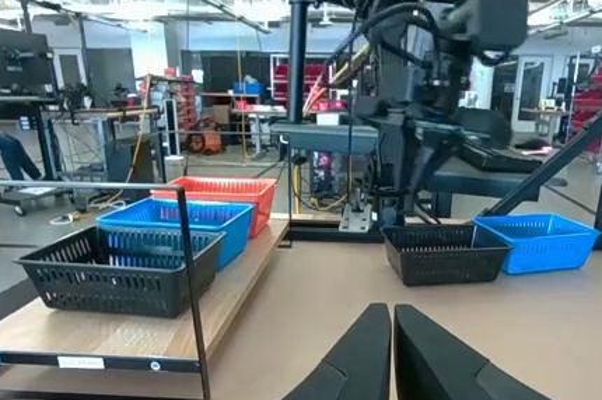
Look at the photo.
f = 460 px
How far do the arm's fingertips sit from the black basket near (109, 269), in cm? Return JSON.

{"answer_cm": 36.8}

